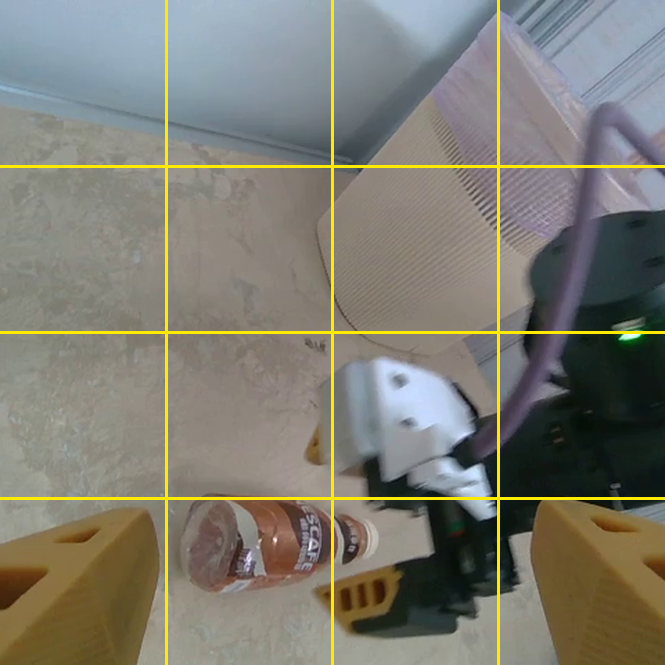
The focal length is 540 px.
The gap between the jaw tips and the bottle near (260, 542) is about 252 mm.
